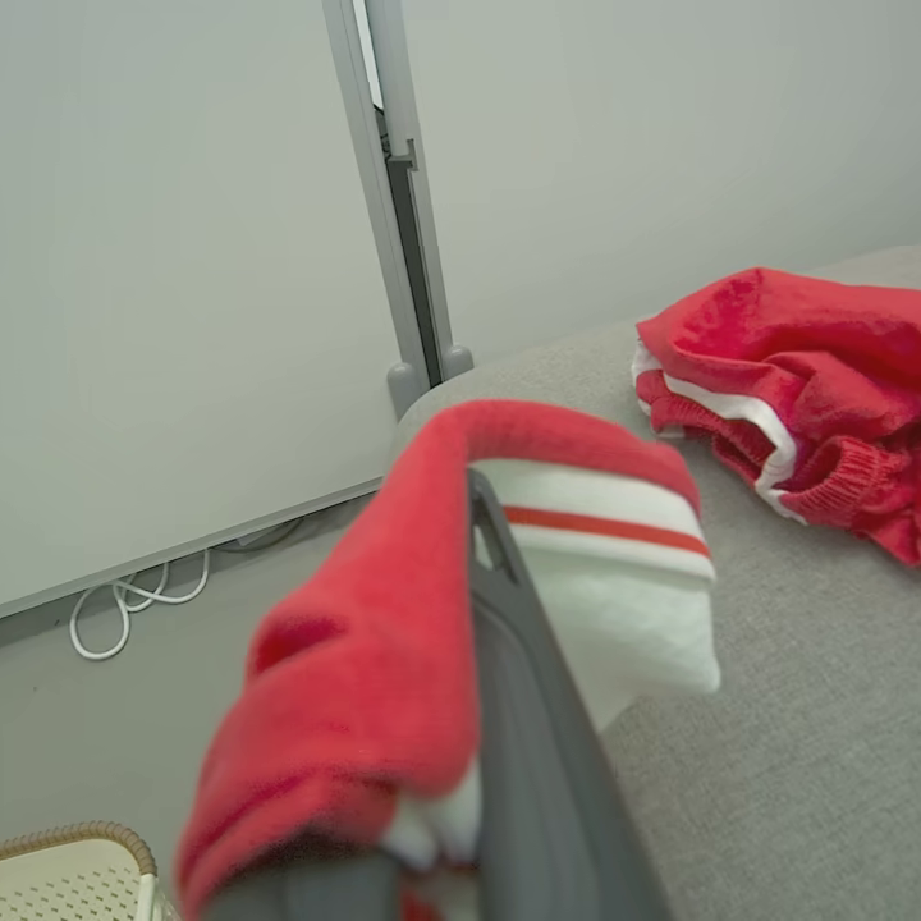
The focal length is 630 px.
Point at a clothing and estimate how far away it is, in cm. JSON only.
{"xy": [892, 404], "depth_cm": 25.9}
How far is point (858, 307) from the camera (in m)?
0.273
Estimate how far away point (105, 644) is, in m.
0.832
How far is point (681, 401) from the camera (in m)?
0.332
